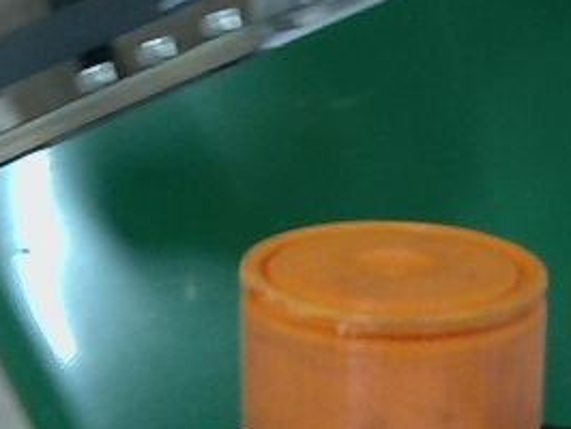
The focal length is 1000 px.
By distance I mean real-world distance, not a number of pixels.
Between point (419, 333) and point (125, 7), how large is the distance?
0.112 metres

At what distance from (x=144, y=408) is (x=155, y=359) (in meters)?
0.011

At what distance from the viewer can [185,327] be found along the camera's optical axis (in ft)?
0.704

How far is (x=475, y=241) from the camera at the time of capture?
16.8cm

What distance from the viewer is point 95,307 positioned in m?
0.212

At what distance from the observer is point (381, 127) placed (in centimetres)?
20.9

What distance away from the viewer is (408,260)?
0.158 m

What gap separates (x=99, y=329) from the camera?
21.3 centimetres

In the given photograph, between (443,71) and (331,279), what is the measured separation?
7.5 cm

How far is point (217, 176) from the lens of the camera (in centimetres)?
20.9

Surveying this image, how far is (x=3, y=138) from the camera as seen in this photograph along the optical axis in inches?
8.03

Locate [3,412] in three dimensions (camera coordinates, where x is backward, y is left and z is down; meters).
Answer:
(-0.292, 0.080, 0.056)

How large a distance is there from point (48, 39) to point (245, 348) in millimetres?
91

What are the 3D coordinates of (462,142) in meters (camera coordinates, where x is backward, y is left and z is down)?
(-0.212, -0.038, -0.015)

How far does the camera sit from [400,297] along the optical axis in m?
0.143

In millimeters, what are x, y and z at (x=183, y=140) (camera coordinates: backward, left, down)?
(-206, 21, -15)

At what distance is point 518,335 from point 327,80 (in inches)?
3.23
